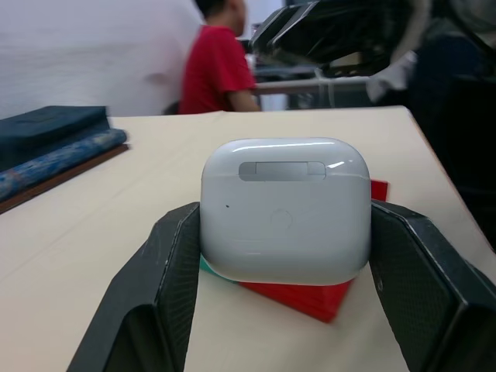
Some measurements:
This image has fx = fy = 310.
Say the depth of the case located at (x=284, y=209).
Approx. 89 mm.
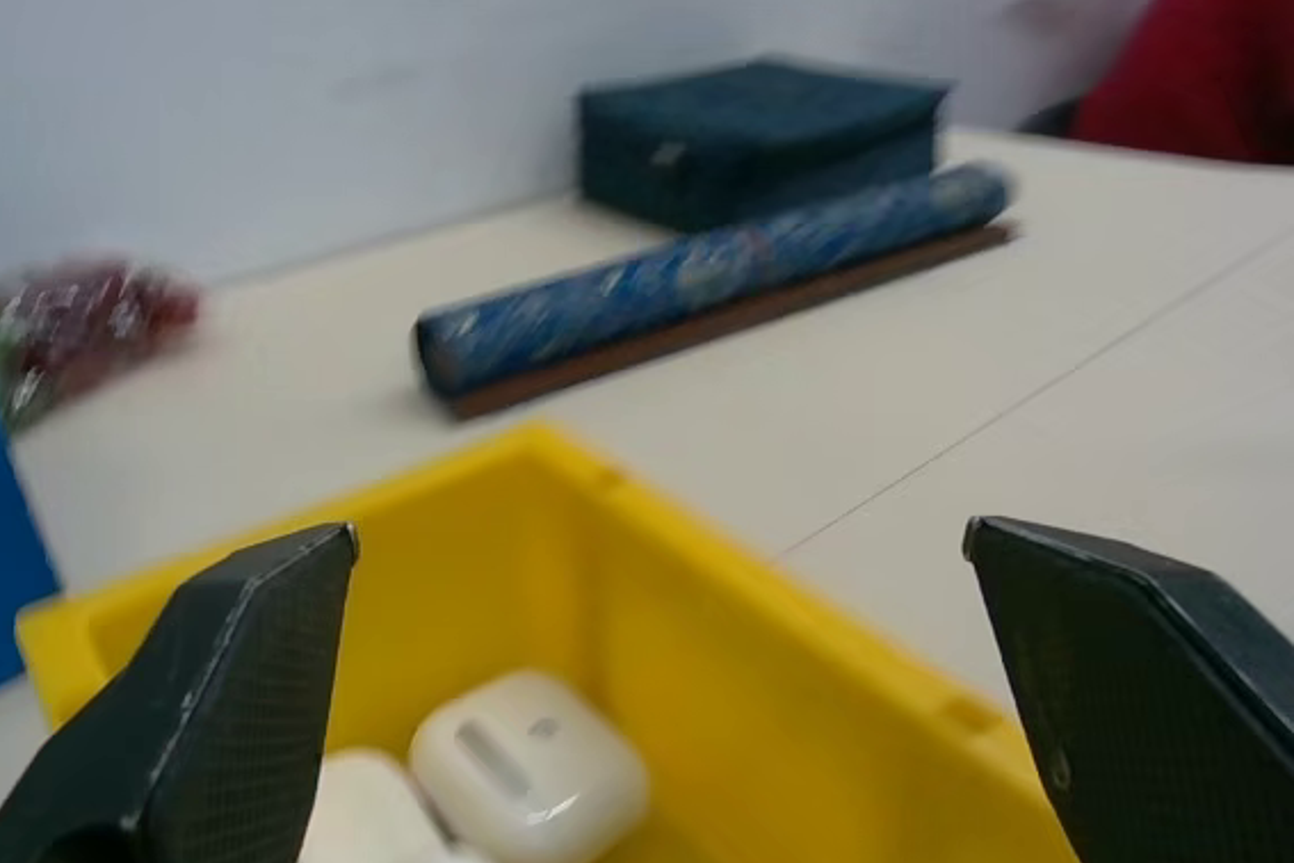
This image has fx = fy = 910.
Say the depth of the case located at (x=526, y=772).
Approx. 206 mm.
